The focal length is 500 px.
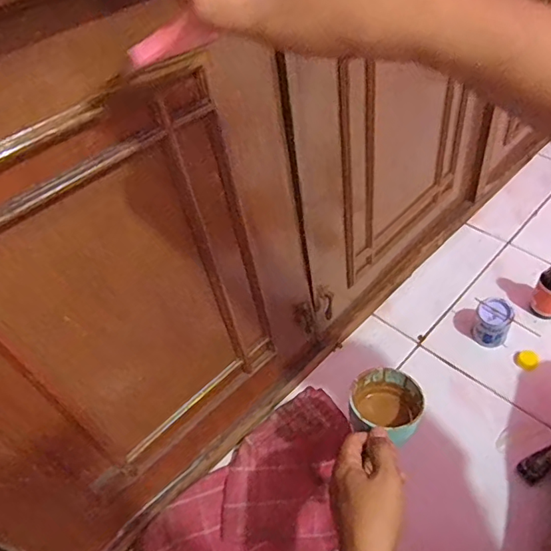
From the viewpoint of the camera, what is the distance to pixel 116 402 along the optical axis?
1.768 feet

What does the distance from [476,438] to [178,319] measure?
1.504ft

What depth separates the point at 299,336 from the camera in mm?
741

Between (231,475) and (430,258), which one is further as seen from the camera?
(430,258)

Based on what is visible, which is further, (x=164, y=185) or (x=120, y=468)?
(x=120, y=468)

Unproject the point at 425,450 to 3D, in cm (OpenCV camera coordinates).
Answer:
(21.8, 25.4, 69.4)

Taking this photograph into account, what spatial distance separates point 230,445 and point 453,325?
1.344 ft

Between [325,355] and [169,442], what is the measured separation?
10.88 inches

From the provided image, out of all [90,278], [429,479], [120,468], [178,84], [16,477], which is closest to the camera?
[178,84]

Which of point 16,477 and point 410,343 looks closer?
point 16,477

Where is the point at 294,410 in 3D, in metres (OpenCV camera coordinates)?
(0.031, 0.205, 0.751)

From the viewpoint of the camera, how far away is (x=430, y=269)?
921mm

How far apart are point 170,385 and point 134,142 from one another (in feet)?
0.989

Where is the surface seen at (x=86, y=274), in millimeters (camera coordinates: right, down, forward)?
(-156, 0, 440)

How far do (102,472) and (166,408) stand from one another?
0.094m

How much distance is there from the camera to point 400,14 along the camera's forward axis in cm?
22.0

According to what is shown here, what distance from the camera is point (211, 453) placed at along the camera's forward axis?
709 millimetres

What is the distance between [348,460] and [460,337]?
42.8 cm

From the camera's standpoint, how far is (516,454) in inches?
25.77

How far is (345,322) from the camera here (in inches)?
32.40

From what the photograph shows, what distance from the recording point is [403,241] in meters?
0.892

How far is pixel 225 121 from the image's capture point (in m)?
0.450

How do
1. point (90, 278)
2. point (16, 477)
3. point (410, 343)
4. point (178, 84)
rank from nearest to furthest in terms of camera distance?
point (178, 84) < point (90, 278) < point (16, 477) < point (410, 343)
